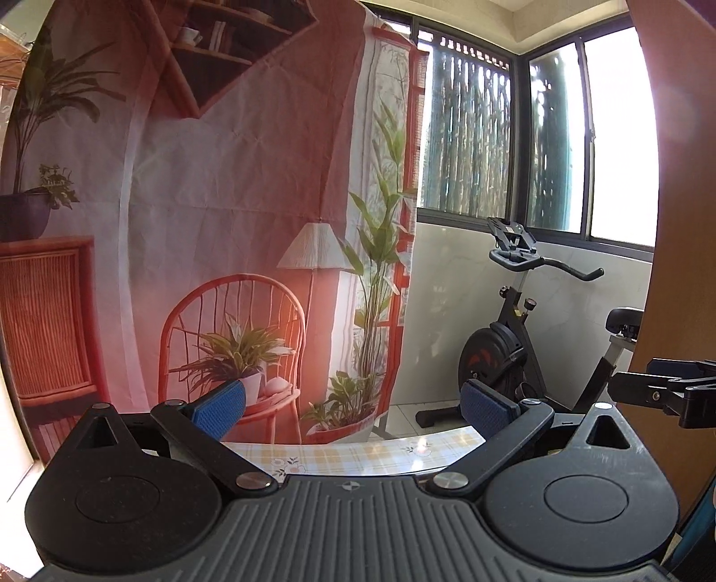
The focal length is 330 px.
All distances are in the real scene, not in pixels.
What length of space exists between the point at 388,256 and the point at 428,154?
91.0cm

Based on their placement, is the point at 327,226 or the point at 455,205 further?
the point at 455,205

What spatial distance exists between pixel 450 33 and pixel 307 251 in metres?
1.810

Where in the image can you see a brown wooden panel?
(671,224)

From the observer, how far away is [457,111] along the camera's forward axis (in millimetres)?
1664

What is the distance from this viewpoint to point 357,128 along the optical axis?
88.5 cm

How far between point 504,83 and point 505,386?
1.846m

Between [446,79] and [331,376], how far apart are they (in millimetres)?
1766

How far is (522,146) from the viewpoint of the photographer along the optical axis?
170.5cm

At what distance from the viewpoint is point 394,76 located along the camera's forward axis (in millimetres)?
956

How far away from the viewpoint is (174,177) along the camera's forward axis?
0.556m

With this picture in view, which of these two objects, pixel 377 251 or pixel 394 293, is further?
pixel 394 293

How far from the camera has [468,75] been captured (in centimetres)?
161.6

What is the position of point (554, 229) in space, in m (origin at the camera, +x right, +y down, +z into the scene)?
(1.127, -0.414, 1.586)

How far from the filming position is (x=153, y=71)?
1.472ft

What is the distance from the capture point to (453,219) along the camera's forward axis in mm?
1705

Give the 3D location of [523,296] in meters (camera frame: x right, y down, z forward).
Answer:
(0.831, -0.038, 1.468)

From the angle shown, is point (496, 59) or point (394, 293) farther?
point (496, 59)
